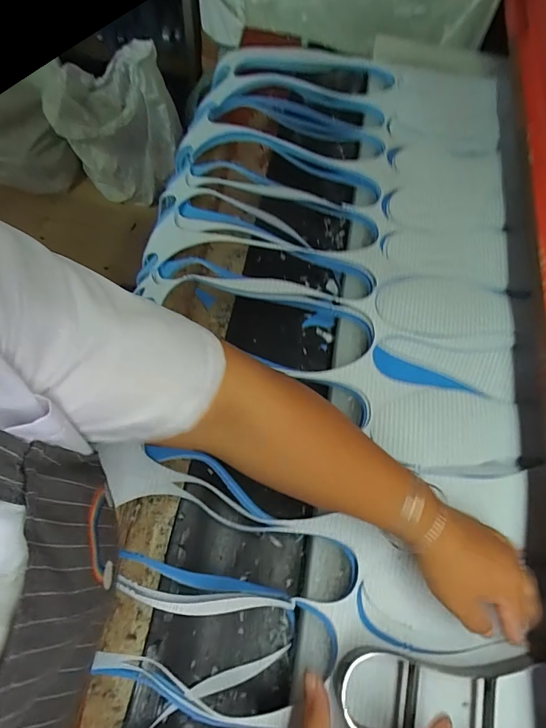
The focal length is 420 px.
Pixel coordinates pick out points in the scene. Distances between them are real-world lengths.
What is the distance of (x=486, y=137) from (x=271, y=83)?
34.1 cm

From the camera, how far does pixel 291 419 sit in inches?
12.76

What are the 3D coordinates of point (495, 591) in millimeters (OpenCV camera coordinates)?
(183, 187, 344)

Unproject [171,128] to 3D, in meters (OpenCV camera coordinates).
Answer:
(-0.337, -0.783, 1.388)

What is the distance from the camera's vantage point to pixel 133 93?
1271mm

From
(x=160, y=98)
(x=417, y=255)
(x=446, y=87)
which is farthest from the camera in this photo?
(x=160, y=98)

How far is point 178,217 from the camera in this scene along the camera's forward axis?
0.52 m

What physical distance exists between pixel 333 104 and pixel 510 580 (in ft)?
2.22

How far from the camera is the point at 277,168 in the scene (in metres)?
0.64

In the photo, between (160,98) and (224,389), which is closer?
(224,389)

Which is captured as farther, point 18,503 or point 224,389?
point 224,389

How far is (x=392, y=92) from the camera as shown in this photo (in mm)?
658

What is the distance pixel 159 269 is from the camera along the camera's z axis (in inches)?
19.46

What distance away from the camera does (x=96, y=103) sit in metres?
1.34

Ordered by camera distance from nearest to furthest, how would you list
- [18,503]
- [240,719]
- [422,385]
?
[18,503] → [240,719] → [422,385]

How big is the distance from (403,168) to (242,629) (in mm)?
633

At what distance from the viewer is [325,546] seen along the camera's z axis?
43.0cm

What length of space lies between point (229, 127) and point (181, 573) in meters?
0.53

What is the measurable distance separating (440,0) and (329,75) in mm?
254

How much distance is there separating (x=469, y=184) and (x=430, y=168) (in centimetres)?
6.8

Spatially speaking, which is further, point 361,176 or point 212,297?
point 361,176

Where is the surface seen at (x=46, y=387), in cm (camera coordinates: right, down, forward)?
(-11.5, 1.2, 21.3)

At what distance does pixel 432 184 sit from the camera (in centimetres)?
60.1
